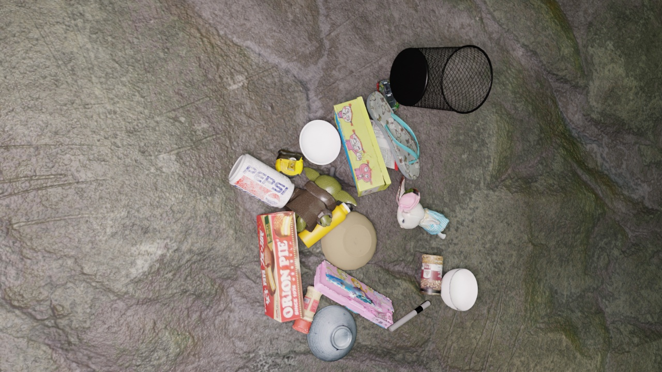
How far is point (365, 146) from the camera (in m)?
1.111
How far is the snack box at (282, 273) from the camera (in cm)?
107.0
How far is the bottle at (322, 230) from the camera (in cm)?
114.5
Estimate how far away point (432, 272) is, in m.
1.254
